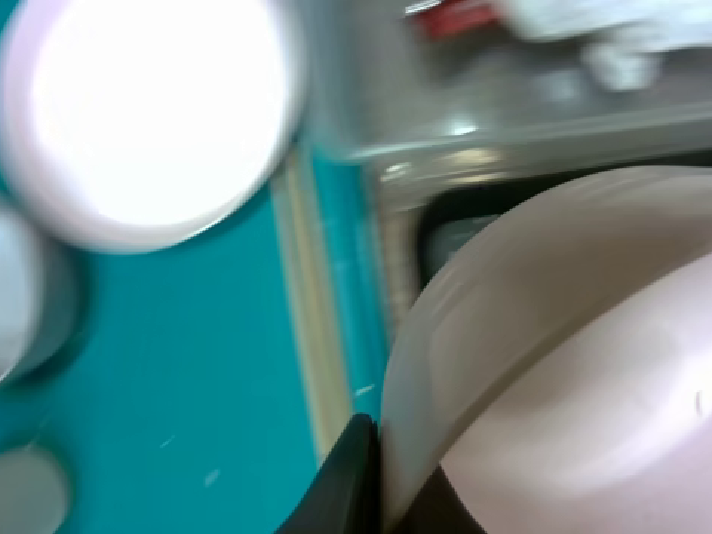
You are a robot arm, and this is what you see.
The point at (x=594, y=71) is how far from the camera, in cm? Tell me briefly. Maybe 24.2 centimeters.
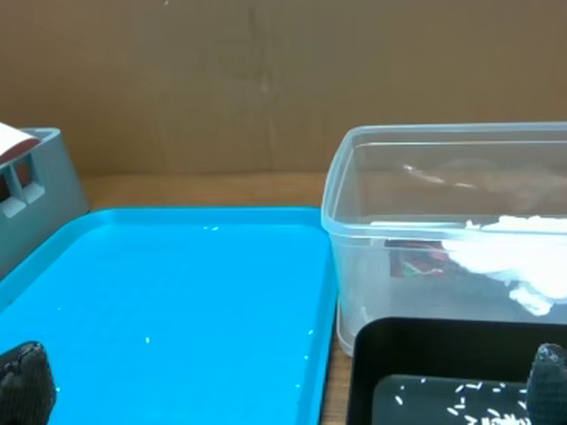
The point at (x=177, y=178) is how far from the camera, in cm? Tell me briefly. Maybe 66.2 centimeters.
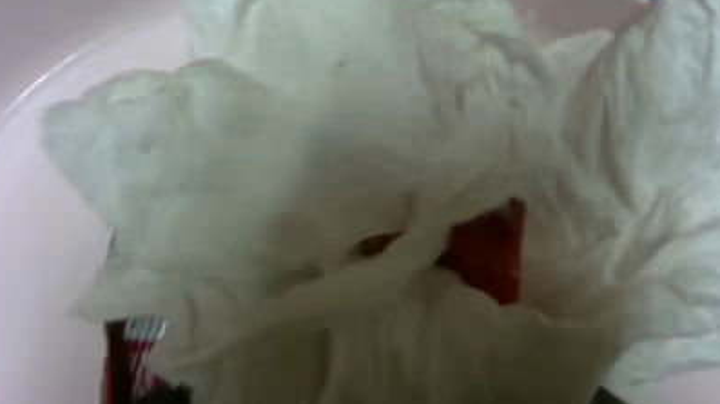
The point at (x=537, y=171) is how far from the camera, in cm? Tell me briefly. Maybe 9.1 centimeters.
